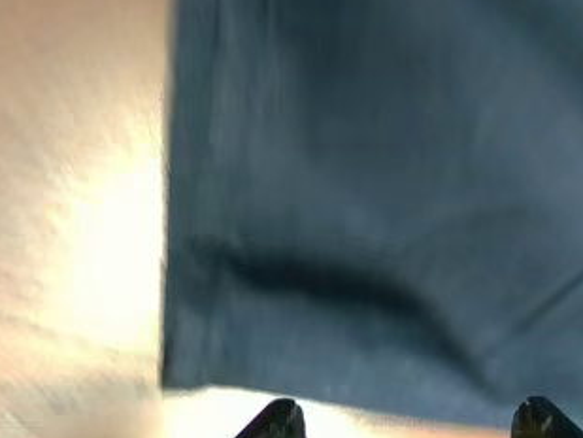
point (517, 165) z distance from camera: 20.2 cm
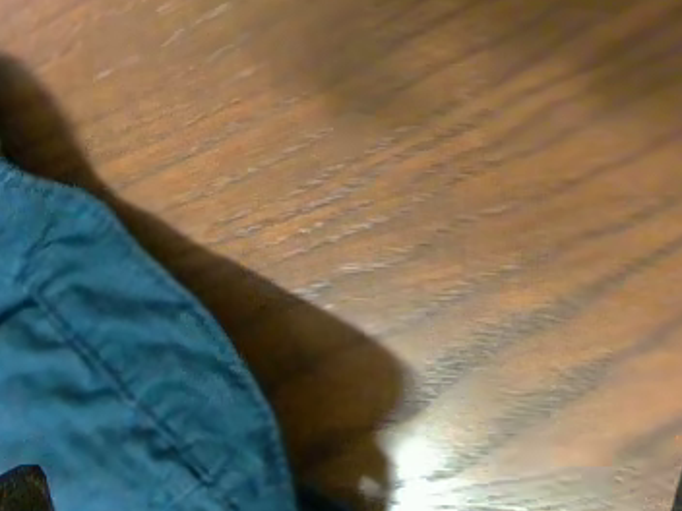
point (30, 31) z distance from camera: 19.2 cm
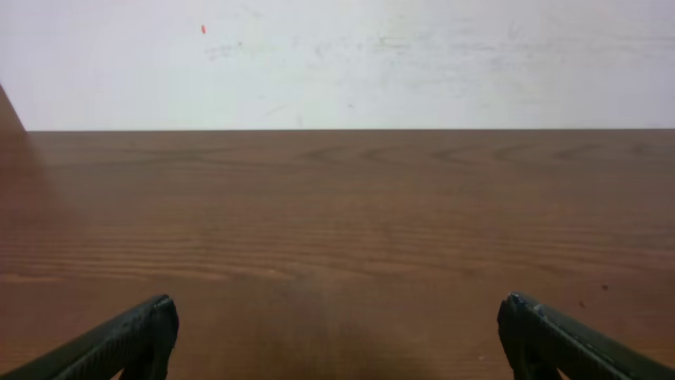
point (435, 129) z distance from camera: 62.6 cm
